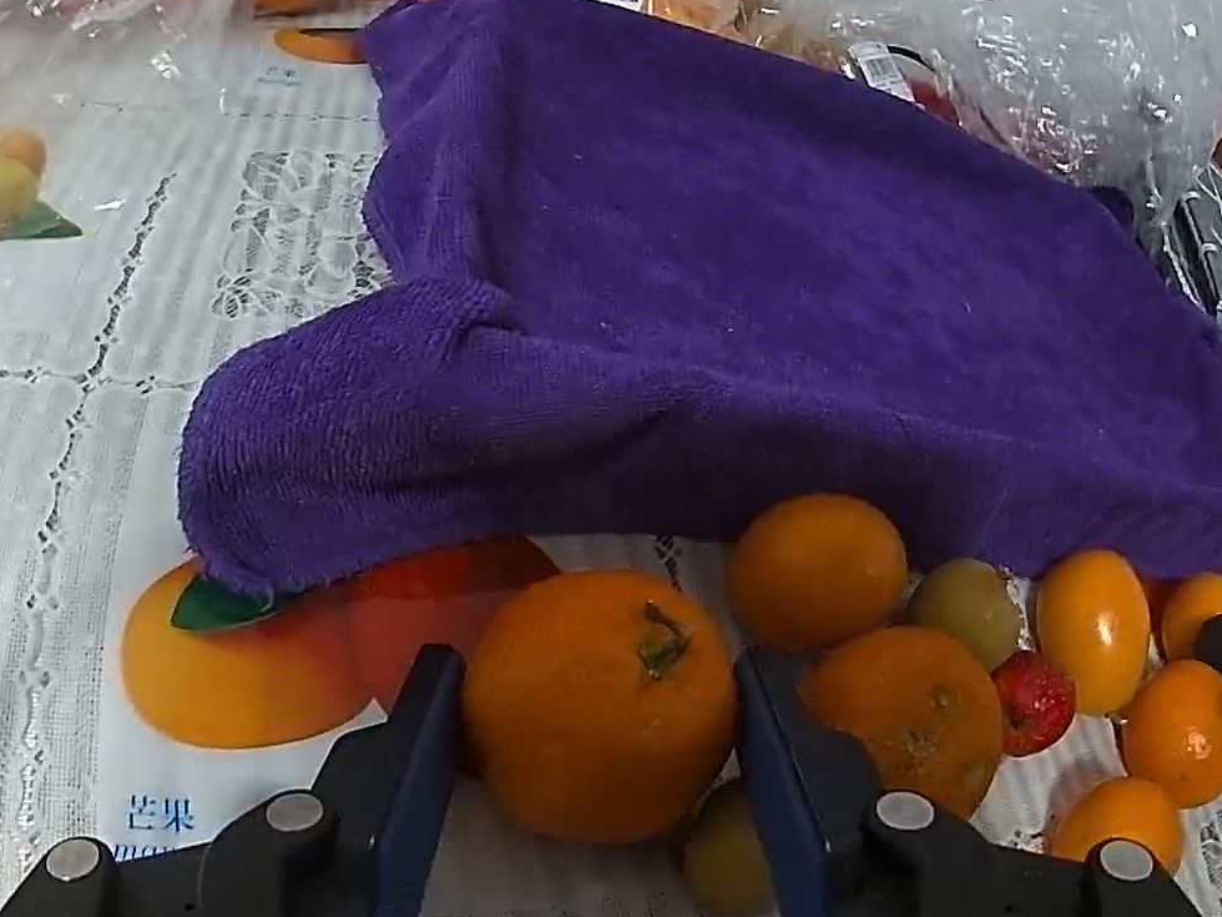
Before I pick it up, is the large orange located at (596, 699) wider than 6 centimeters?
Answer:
nope
